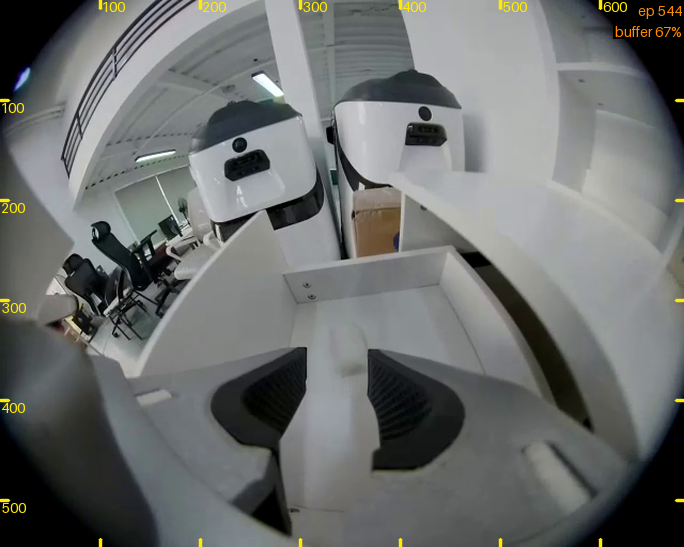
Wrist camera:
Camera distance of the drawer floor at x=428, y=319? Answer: 24.0 centimeters.
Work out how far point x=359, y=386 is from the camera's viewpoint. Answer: 18.6 centimeters.
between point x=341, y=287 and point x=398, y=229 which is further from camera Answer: Point x=398, y=229.
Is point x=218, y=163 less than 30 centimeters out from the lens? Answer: No.
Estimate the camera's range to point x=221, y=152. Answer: 41.1 centimeters.
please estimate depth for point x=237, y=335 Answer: 13.9 centimeters.
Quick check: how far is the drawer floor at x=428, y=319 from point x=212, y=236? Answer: 110.4 centimeters.
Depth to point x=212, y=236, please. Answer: 80.8 centimeters.
